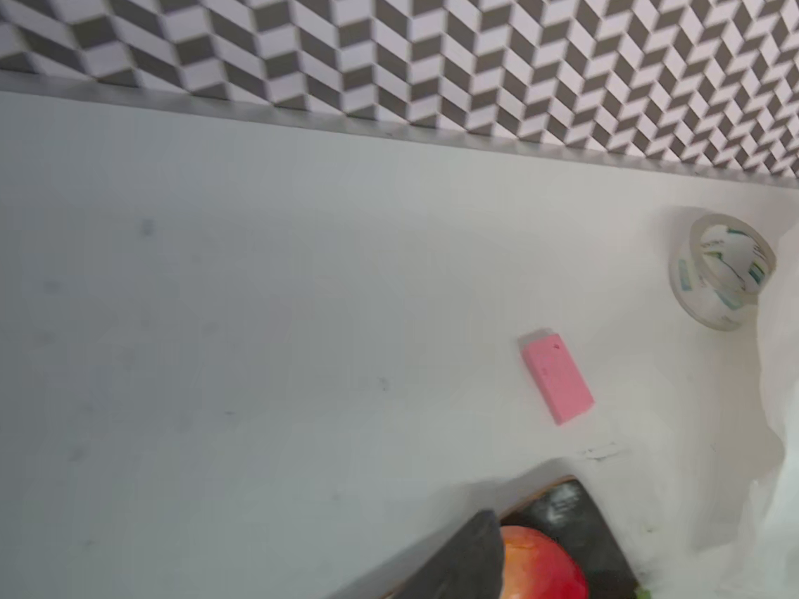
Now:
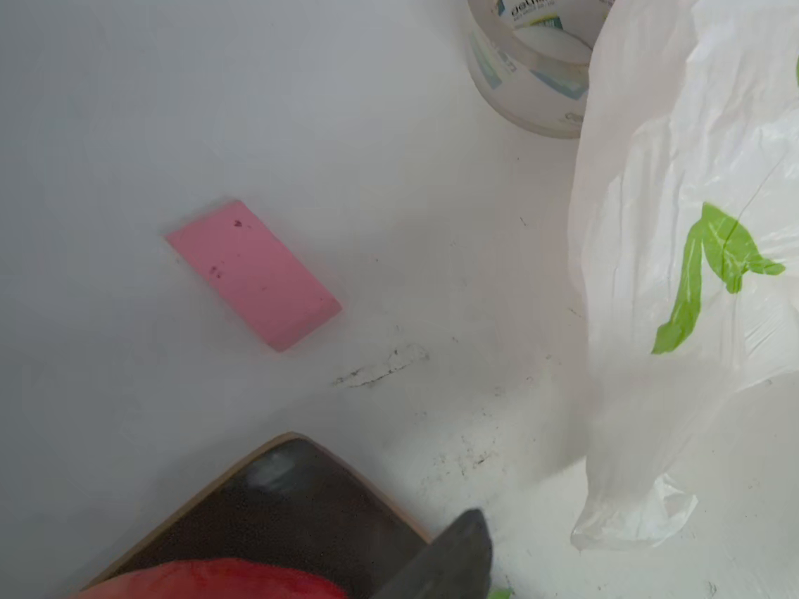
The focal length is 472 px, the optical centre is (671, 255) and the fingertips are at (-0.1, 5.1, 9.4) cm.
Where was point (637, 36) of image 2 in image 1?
out of view
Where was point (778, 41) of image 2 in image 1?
out of view
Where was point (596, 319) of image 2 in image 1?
[789, 446]
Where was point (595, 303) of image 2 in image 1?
[790, 438]
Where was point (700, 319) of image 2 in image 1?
out of view
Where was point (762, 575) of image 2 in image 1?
out of view
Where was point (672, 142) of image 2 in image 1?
out of view
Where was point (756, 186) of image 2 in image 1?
out of view
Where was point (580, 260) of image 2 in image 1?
[780, 414]
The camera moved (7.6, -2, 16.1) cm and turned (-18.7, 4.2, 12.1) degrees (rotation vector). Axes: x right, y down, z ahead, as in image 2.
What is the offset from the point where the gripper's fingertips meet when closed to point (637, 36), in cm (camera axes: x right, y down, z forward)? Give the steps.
Same point in image 1: out of view, so can't triangulate
Depth ≈ 17.2 cm
Right of the camera ≈ -1.2 cm
Down from the camera ≈ -7.5 cm
From the fingertips = (right, down, depth) - fingertips = (-1.2, -7.5, 17.2) - (-0.1, 5.1, 9.4) = (-1.1, -12.6, 7.8) cm
Between the fingers? no
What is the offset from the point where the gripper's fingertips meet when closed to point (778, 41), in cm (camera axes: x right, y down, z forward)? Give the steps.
Same point in image 1: out of view, so can't triangulate
Depth ≈ 16.6 cm
Right of the camera ≈ 3.8 cm
Down from the camera ≈ -7.1 cm
From the fingertips = (right, down, depth) - fingertips = (3.8, -7.1, 16.6) - (-0.1, 5.1, 9.4) = (3.9, -12.2, 7.2) cm
Between the fingers? no
